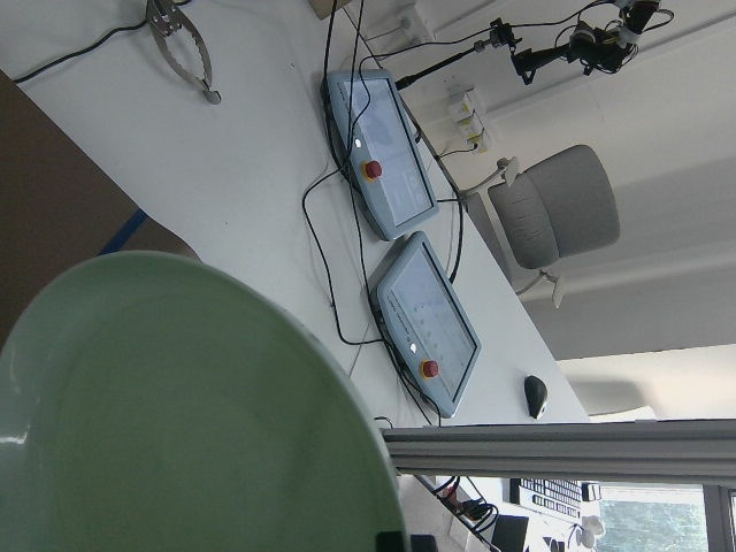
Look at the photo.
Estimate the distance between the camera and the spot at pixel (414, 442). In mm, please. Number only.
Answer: 601
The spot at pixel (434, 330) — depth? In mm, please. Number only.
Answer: 972
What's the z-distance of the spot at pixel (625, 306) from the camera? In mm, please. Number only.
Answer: 2353
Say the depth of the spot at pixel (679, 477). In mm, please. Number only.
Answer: 461
